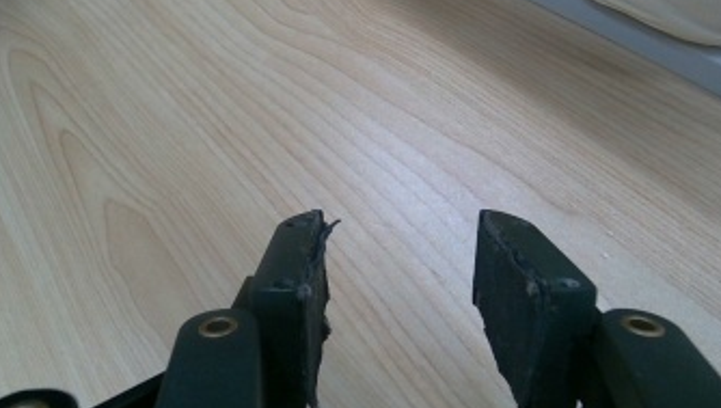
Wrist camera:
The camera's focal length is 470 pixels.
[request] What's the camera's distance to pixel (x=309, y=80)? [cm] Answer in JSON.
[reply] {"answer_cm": 21.3}
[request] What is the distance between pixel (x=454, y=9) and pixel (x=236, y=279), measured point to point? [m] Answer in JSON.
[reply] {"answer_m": 0.149}
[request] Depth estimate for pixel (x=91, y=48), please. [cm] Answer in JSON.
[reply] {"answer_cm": 26.4}
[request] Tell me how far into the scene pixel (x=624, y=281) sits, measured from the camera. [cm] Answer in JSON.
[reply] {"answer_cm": 14.5}
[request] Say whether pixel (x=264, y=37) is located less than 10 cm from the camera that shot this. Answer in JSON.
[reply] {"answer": false}
